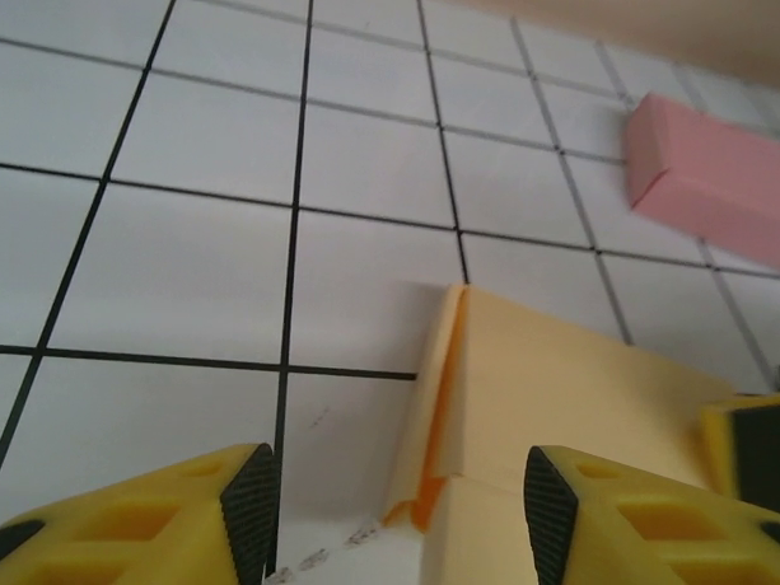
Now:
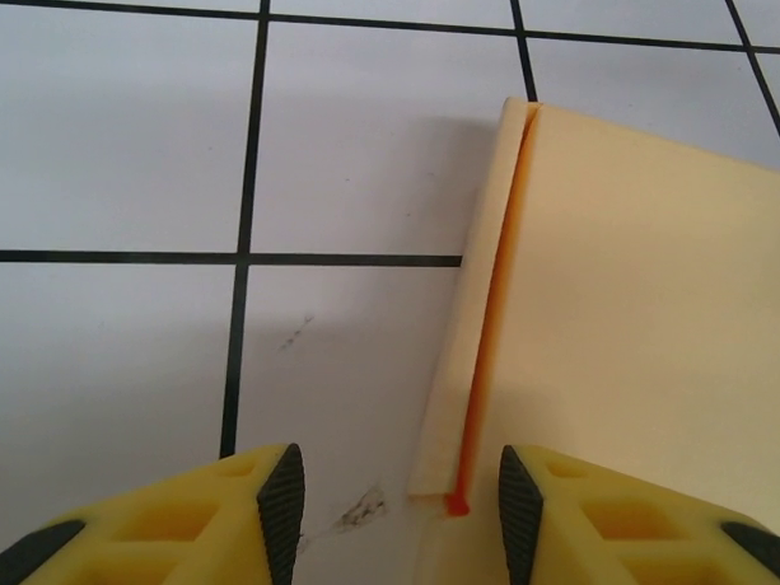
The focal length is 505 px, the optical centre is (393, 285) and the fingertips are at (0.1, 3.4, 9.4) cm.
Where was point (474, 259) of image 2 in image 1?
[432, 377]
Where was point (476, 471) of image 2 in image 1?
[439, 497]
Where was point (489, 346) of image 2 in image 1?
[442, 426]
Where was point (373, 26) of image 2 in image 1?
[366, 219]
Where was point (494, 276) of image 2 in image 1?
[443, 387]
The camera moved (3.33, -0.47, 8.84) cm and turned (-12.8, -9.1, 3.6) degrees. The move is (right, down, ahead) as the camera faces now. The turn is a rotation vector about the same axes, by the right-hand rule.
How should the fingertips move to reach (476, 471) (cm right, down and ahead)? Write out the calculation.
In image 1: (439, 497)
Lens distortion: small
Corrected for the turn = (439, 497) rotated by (12.8, 9.1, -3.6) degrees = (526, 372)
Disparity in y = 372 − 471 = -99 px
Pixels from centre = 372 − 285 = 87 px
Depth = (focal length × move down − pixels from centre × move ahead) ÷ disparity = (505 × (-0.47) − 87 × 8.84) ÷ (-99) = (-237.35 − 769.08) ÷ (-99) = -1006.43 ÷ (-99) = 10.2 cm
Right of the camera = (x − centre x) × depth ÷ focal length = (476 − 393) × 10.2 ÷ 505 = 1.7 cm
Down from the camera = (y − centre y) × depth ÷ focal length = (471 − 285) × 10.2 ÷ 505 = 3.8 cm
Offset = (right, down, depth) − fingertips = (1.7, 3.8, 10.2) − (0.1, 3.4, 9.4) = (1.6, 0.4, 0.8) cm
Would the fingertips close on that exact spot? maybe
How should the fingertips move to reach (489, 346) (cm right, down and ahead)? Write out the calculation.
In image 1: (442, 426)
Lens distortion: small
Corrected for the turn = (442, 426) rotated by (12.8, 9.1, -3.6) degrees = (527, 306)
Disparity in y = 306 − 346 = -40 px
Pixels from centre = 306 − 285 = 21 px
Depth = (focal length × move down − pixels from centre × move ahead) ÷ disparity = (505 × (-0.47) − 21 × 8.84) ÷ (-40) = (-237.35 − 185.64) ÷ (-40) = -422.99 ÷ (-40) = 10.6 cm
Right of the camera = (x − centre x) × depth ÷ focal length = (489 − 393) × 10.6 ÷ 505 = 2.0 cm
Down from the camera = (y − centre y) × depth ÷ focal length = (346 − 285) × 10.6 ÷ 505 = 1.3 cm
Offset = (right, down, depth) − fingertips = (2.0, 1.3, 10.6) − (0.1, 3.4, 9.4) = (1.9, -2.1, 1.2) cm
Would the fingertips close on that exact spot? no
